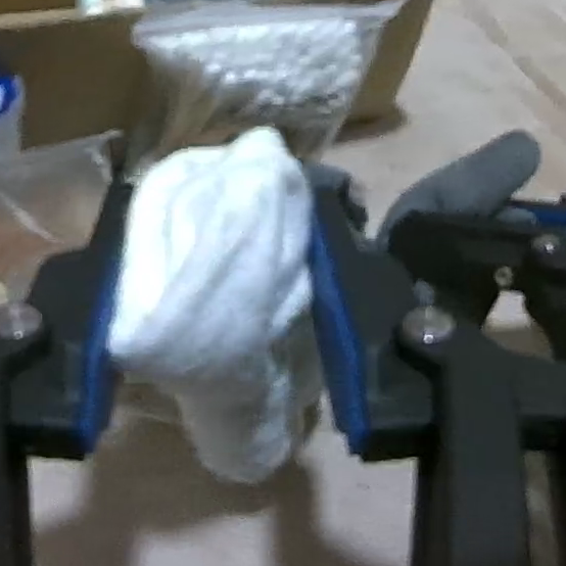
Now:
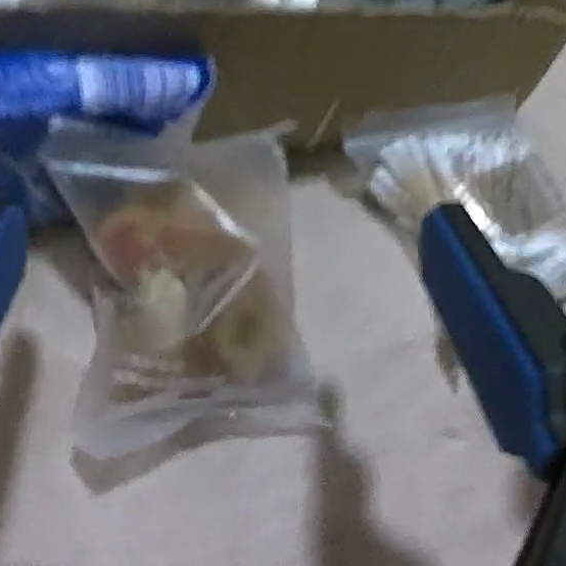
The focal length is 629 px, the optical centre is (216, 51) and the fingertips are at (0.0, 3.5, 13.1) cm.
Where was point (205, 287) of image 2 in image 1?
[19, 287]
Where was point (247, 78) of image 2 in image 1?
[73, 90]
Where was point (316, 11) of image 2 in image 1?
[111, 14]
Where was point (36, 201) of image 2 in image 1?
out of view
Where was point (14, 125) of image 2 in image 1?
out of view
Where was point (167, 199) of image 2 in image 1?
out of view
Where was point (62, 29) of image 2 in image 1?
out of view
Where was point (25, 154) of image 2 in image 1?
out of view
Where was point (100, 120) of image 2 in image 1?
out of view
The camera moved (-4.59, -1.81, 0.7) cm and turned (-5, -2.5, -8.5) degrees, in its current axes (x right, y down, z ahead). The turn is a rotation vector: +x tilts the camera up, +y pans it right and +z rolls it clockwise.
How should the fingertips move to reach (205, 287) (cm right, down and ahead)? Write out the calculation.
Match in image 1: (19, 287)
Lens distortion: too large to triangulate
Estimated depth: about 13.7 cm
Right of the camera: about -0.3 cm
Down from the camera: about 5.4 cm
From the fingertips = (right, down, depth) - fingertips = (-0.3, 5.4, 13.7) - (0.0, 3.5, 13.1) = (-0.3, 1.9, 0.6) cm
Is that point where the fingertips would close? no
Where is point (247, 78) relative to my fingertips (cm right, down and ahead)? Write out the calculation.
Match in image 1: (73, 90)
Lens distortion: small
Without the rotation = (73, 90) rotated by (5, 2.5, 8.5) degrees = (101, 16)
Parallax in x = 101 - 247 = -146 px
Pixels from centre = 101 - 216 = -115 px
Depth = (focal length * move right - pixels from centre * move ahead) / parallax = (629 * (-4.59) - (-115) * 0.7) / (-146) = (-2887.11 - (-80.5)) / (-146) = -2806.61 / (-146) = 19.2 cm
Right of the camera = (x - centre x) * depth / focal length = (247 - 216) * 19.2 / 629 = 0.9 cm
Down from the camera = (y - centre y) * depth / focal length = (78 - 51) * 19.2 / 629 = 0.8 cm
From the fingertips = (right, down, depth) - fingertips = (0.9, 0.8, 19.2) - (0.0, 3.5, 13.1) = (0.9, -2.7, 6.1) cm
Is that point where the fingertips would close? no
